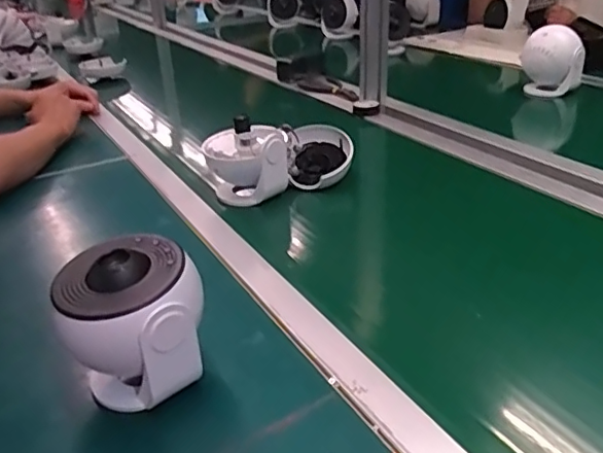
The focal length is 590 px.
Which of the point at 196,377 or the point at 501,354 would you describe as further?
the point at 501,354

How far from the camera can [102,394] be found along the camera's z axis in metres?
0.488

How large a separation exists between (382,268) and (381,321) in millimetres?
142

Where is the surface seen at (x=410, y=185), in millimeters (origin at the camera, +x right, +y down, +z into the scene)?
(236, -88, 1272)

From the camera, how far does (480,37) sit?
5.544ft

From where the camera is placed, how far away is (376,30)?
3.604ft

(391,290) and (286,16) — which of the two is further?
(286,16)

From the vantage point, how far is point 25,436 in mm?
453

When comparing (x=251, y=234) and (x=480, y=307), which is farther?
(x=480, y=307)

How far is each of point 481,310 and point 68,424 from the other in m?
1.116

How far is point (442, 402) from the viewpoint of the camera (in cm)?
143.3

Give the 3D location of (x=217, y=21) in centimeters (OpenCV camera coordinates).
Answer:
(-36.5, -89.3, 254.7)

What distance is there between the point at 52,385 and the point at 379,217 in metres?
0.944

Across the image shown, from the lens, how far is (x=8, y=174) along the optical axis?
34.33 inches

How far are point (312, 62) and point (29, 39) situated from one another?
1007 millimetres

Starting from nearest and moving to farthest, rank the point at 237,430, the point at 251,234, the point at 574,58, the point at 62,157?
the point at 237,430 < the point at 251,234 < the point at 62,157 < the point at 574,58

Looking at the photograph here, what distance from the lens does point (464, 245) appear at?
4.396 feet

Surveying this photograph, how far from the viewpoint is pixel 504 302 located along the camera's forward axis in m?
1.360

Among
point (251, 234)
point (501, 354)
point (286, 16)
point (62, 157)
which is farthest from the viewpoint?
point (286, 16)

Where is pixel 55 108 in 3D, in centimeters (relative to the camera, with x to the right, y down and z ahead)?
(-44.1, -21.1, 104.7)

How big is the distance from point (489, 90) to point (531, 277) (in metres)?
0.633

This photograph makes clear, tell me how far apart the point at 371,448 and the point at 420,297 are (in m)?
1.014

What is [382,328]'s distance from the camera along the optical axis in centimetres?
146.1
